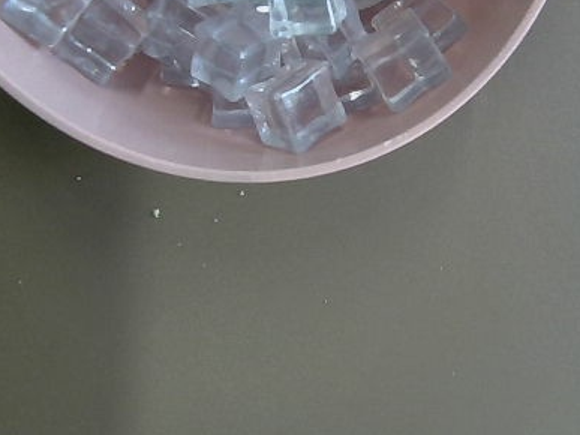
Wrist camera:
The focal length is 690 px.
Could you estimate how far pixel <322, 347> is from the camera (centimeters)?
Somewhere near 32.3 cm.
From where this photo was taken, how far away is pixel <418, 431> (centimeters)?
Around 33.2 cm.
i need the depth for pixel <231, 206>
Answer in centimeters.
31.0 cm from the camera.
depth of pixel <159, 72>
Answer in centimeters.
26.5 cm or so.
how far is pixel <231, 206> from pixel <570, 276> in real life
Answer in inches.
I'd say 6.4 in.
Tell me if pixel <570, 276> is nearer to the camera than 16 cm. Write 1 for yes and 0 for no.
0
